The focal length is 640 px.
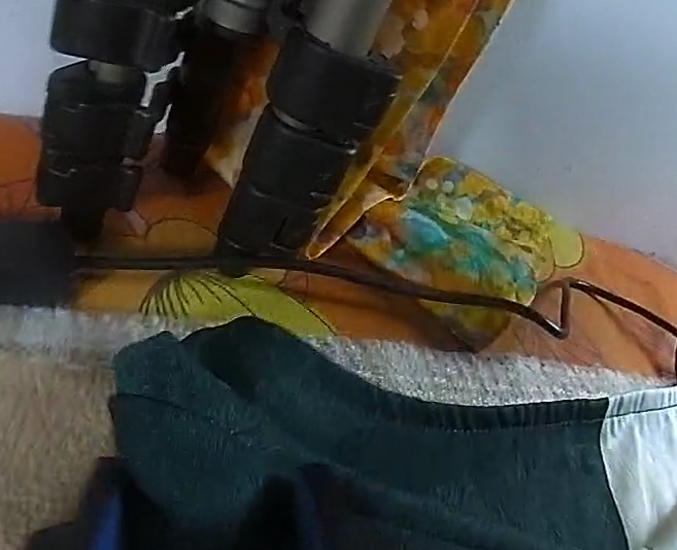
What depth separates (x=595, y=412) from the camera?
181 millimetres

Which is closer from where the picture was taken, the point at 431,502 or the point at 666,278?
the point at 431,502

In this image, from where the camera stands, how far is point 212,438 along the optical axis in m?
0.114

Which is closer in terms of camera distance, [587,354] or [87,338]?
[87,338]

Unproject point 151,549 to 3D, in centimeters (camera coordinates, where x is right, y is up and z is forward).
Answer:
(-3.1, -4.8, 9.9)

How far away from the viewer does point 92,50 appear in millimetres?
126

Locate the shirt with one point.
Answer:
(374, 500)

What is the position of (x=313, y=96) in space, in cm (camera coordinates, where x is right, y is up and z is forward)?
(-0.5, 4.1, 14.3)

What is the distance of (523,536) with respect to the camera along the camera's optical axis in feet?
0.457

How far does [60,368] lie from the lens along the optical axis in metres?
0.129

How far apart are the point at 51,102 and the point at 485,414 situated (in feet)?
0.429

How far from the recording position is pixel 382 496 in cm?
12.5

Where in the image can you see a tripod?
(199, 50)

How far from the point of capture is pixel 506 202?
9.57 inches

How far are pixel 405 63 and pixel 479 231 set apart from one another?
77 mm

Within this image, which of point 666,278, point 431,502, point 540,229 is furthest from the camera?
point 666,278

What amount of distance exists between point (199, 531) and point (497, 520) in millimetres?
70

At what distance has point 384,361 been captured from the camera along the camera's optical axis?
0.174m

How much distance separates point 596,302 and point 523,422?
4.16 inches
